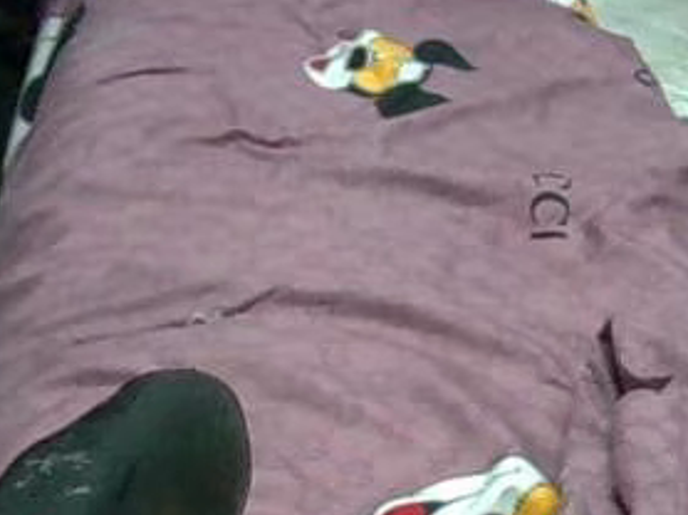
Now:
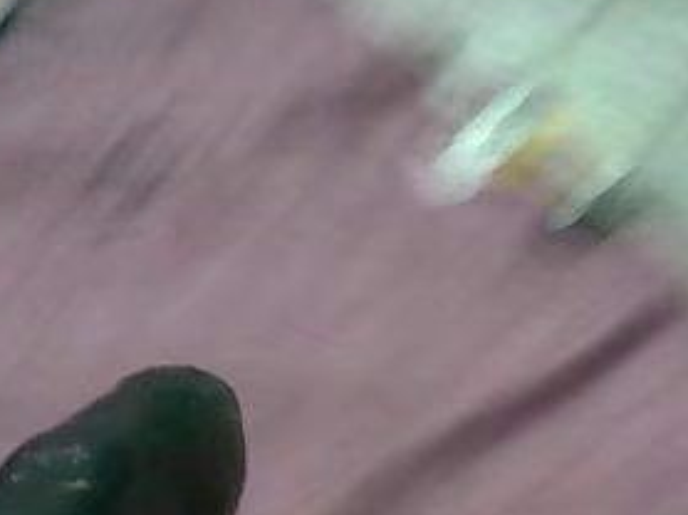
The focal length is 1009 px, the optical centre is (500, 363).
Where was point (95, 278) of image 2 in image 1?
[548, 272]
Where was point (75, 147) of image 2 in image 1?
[509, 180]
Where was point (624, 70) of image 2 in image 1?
out of view
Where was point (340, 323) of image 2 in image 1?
out of view
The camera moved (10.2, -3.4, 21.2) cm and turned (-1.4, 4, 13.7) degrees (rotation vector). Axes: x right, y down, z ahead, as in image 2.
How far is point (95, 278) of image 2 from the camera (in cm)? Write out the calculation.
Match in image 1: (548, 272)
Lens distortion: small
With the camera's turn undone = (548, 272) rotated by (1.4, -4, -13.7) degrees = (452, 247)
Shift in x = 452 − 95 = 357 px
Pixels from centre = 452 − 500 = -48 px
Depth = (focal length × move right − pixels from centre × move ahead) / shift = (1009 × 10.2 − (-48) × 21.2) / 357 = (10291.8 − (-1017.6)) / 357 = 11309.4 / 357 = 31.7 cm
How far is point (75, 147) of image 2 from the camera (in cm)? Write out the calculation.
Match in image 1: (509, 180)
Lens distortion: small
With the camera's turn undone = (509, 180) rotated by (1.4, -4, -13.7) degrees = (392, 166)
Shift in x = 392 − 75 = 317 px
Pixels from centre = 392 − 500 = -108 px
Depth = (focal length × move right − pixels from centre × move ahead) / shift = (1009 × 10.2 − (-108) × 21.2) / 317 = (10291.8 − (-2289.6)) / 317 = 12581.4 / 317 = 39.7 cm
